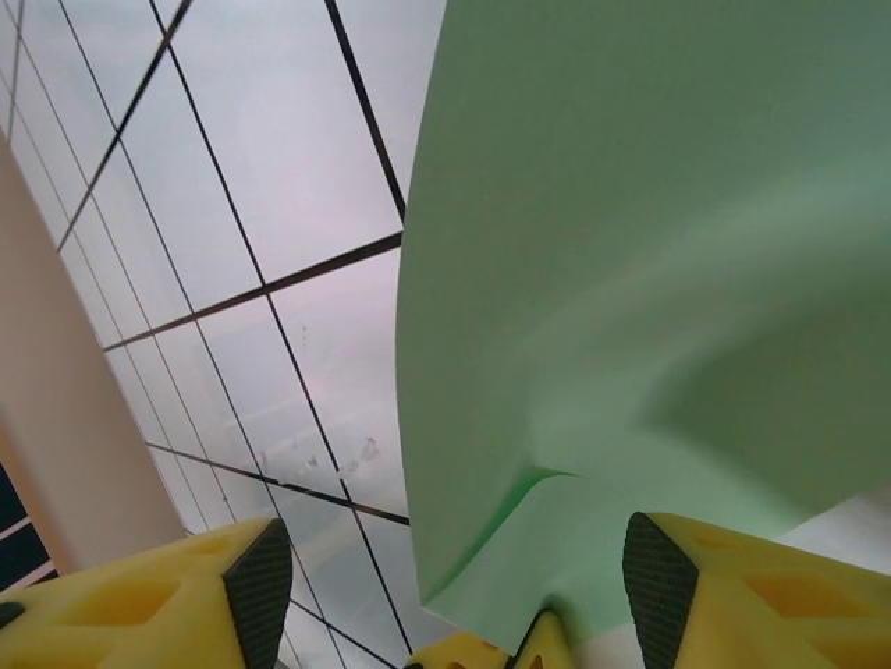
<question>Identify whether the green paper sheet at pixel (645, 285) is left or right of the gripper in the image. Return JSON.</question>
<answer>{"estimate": "right"}</answer>
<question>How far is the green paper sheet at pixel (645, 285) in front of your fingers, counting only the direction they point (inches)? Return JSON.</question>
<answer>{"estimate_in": 1.0}</answer>
